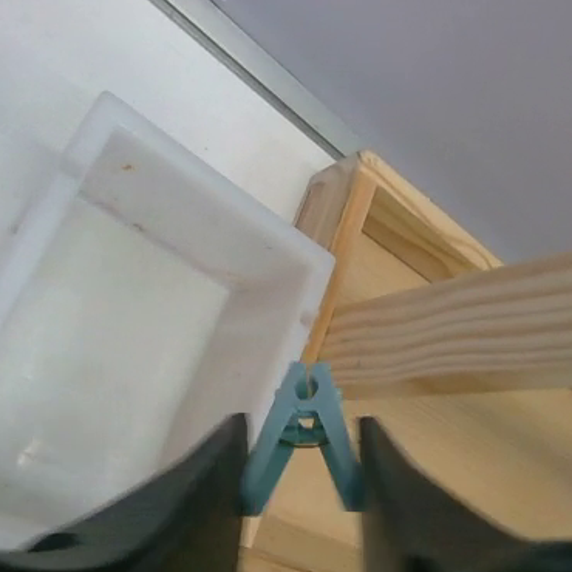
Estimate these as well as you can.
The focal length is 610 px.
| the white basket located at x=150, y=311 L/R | left |
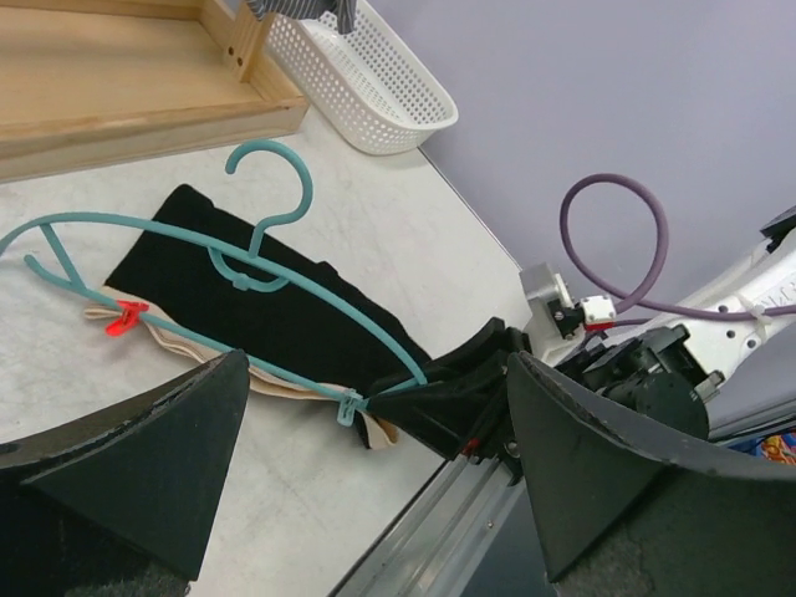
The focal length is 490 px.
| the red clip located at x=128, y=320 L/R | left |
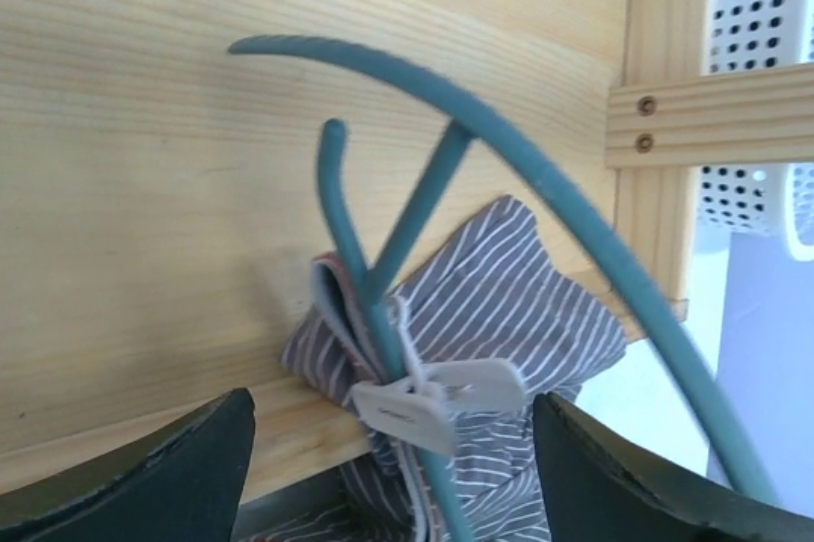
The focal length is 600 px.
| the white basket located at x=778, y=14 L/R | right |
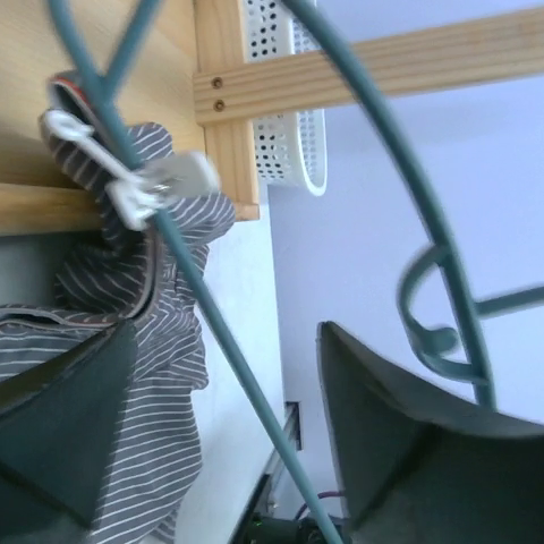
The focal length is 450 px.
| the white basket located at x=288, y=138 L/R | right |
